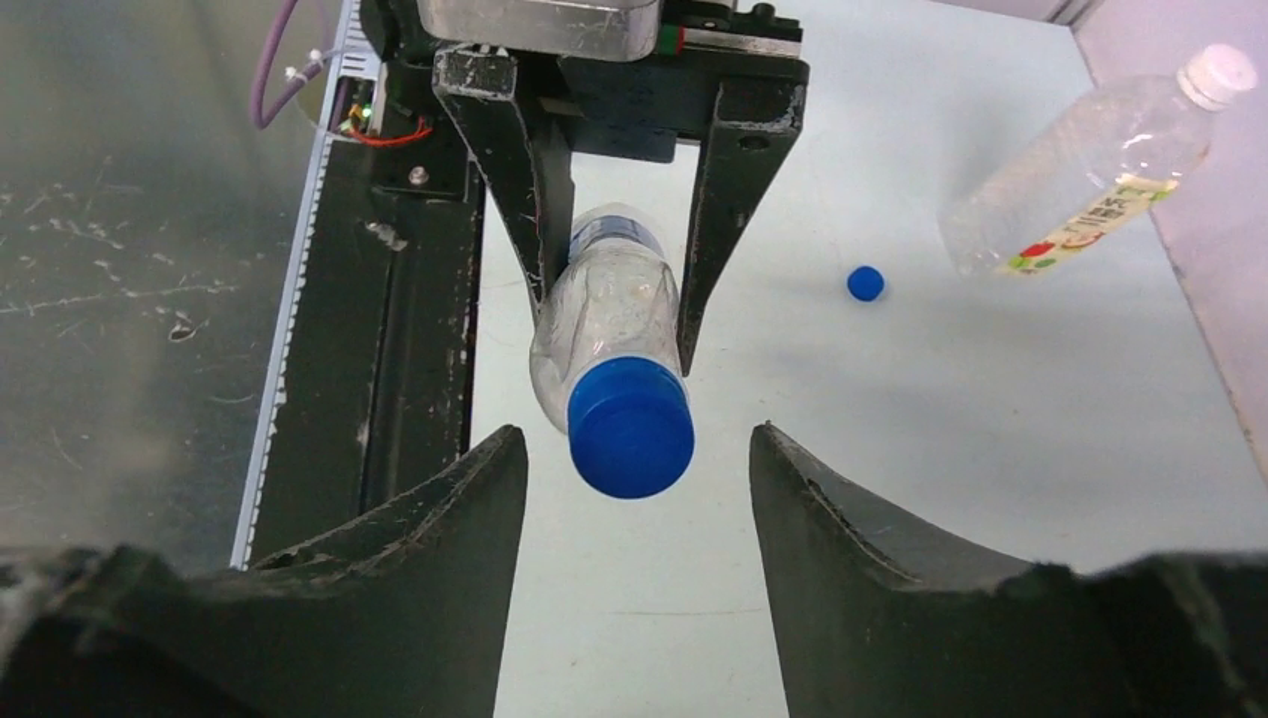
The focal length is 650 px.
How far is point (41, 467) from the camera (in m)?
0.38
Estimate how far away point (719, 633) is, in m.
0.43
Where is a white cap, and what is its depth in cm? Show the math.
Location: (1217, 75)
Edges: (1199, 52), (1233, 98)
Apparent size = √((1233 - 1199)² + (98 - 52)²) = 57 px
True size ≈ 3.6 cm
Distance from the camera = focal length · true size / apparent size = 650 · 3.6 / 57 = 41.1 cm
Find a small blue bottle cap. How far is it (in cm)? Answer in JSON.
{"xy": [865, 283], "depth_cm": 56.2}
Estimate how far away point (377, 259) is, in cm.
47.7
